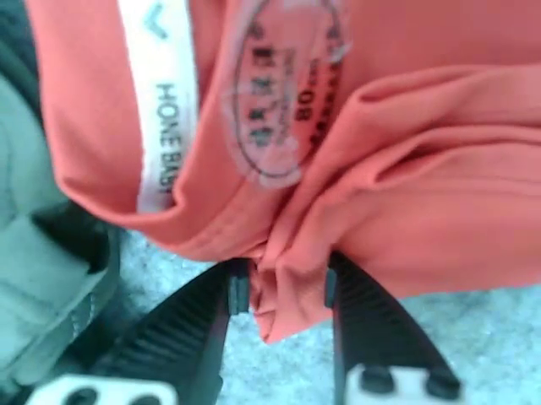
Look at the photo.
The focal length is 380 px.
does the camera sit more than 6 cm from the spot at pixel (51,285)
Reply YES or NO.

YES

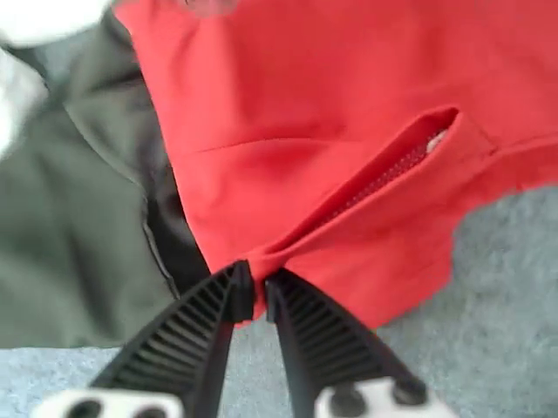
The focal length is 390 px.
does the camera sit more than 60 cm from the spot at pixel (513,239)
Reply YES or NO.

NO

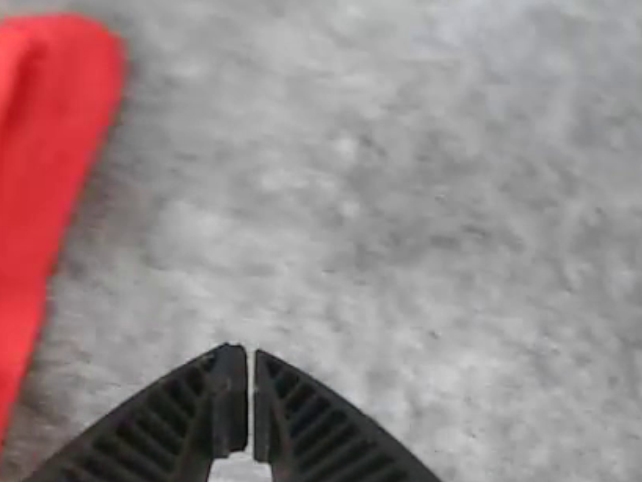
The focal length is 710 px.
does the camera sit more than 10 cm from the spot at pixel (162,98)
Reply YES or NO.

YES

